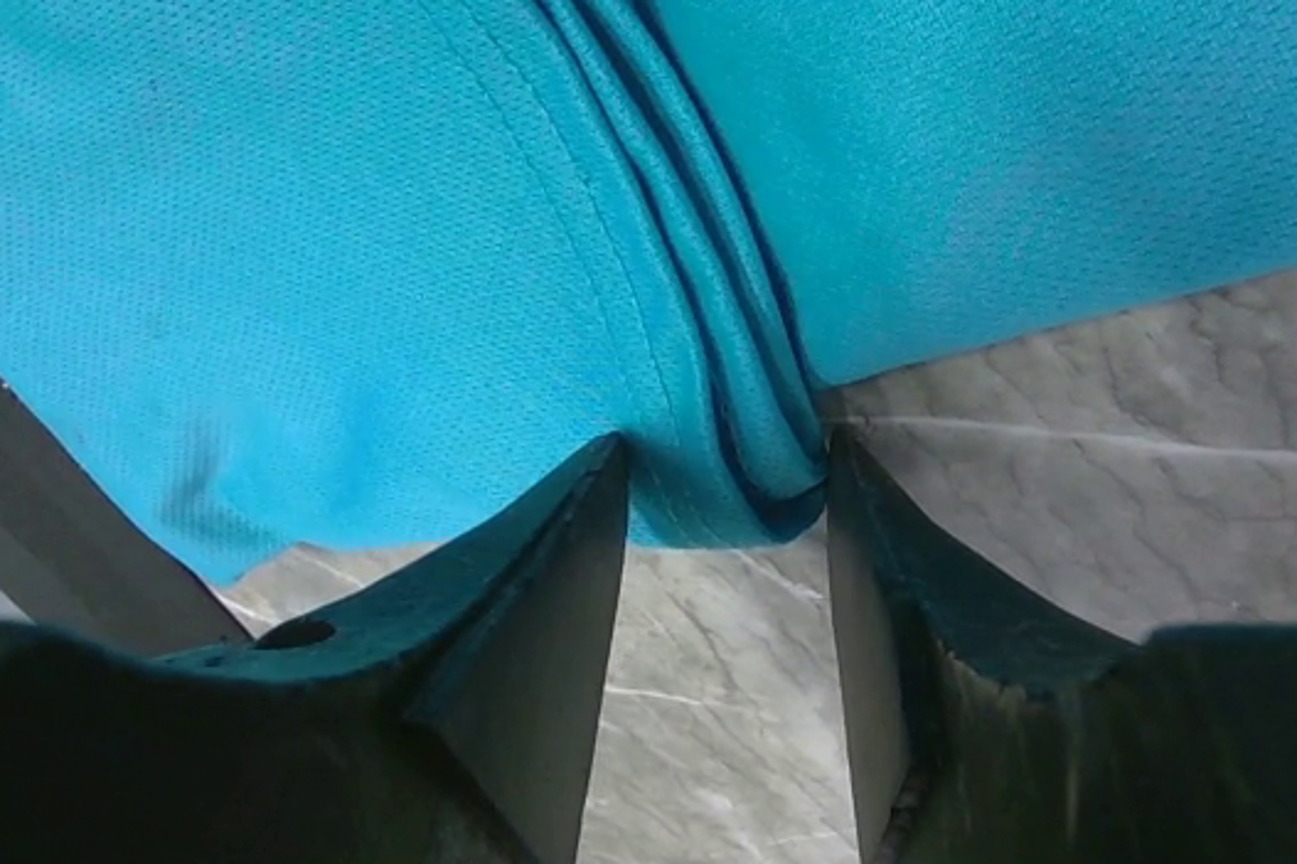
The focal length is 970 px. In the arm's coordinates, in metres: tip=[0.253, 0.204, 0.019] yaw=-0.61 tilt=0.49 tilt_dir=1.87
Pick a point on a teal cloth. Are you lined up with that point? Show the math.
Teal cloth: at (439, 116)
Going straight down, the gripper lands at: (723, 459)
Gap right in the picture ≈ -0.035 m
Gap up in the picture ≈ 0.054 m
Picture right, in the arm's axes = (cos(yaw), sin(yaw)) = (cos(-0.61), sin(-0.61)) = (0.820, -0.573)
Picture up, in the arm's axes = (-sin(yaw), cos(yaw)) = (0.573, 0.820)
Move = gap right * picture right + gap up * picture up = -0.035 * (0.820, -0.573) + 0.054 * (0.573, 0.820) = (0.002, 0.064) m
New position = tip + move = (0.253, 0.204) + (0.002, 0.064) = (0.255, 0.268) m
Distance to move = sqrt(0.002^2 + 0.064^2) = 0.064 m
Lined up (within 0.02 m)? 0.064 >= 0.02, so no
